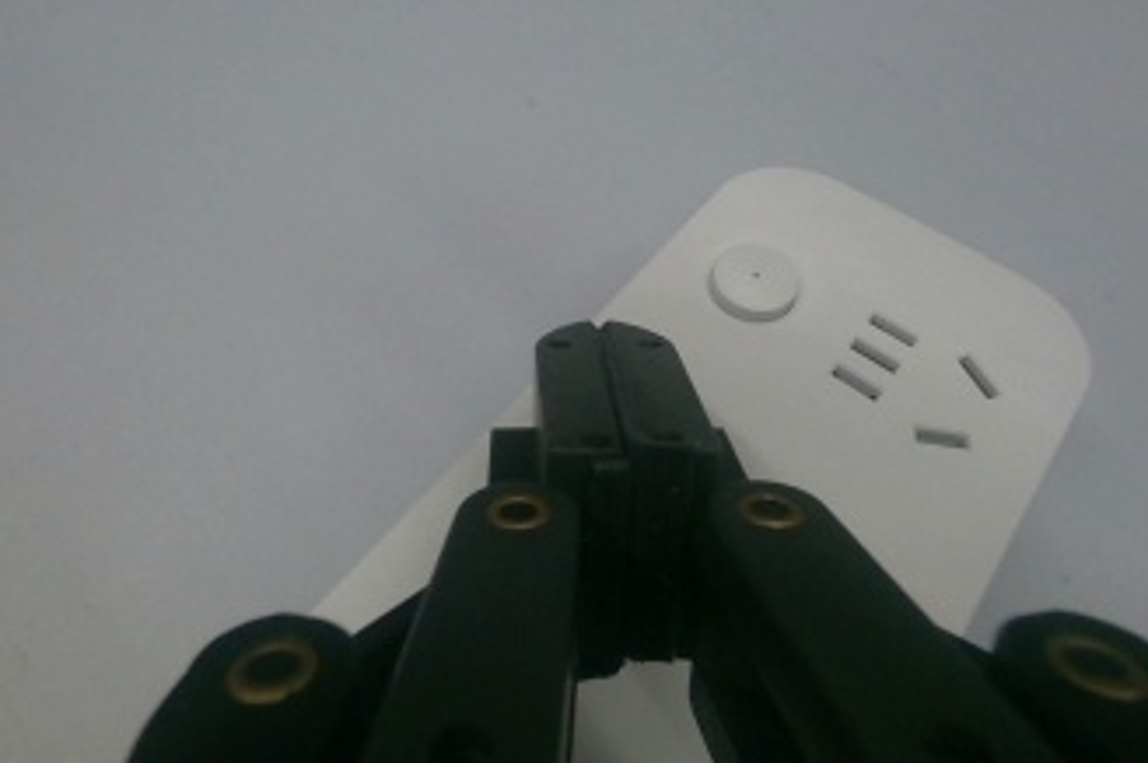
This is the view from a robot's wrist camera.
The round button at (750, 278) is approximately 0.014 m in width.
